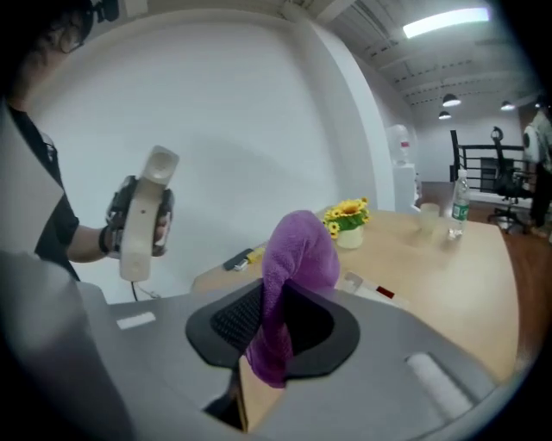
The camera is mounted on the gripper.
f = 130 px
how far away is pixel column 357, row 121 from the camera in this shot About 752 mm
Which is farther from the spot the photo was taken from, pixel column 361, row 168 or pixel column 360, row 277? Pixel column 361, row 168
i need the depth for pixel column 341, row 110 About 801 mm
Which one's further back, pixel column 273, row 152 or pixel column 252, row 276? Pixel column 273, row 152
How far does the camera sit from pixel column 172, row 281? About 539 mm
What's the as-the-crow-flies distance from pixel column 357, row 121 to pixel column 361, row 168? About 372 mm
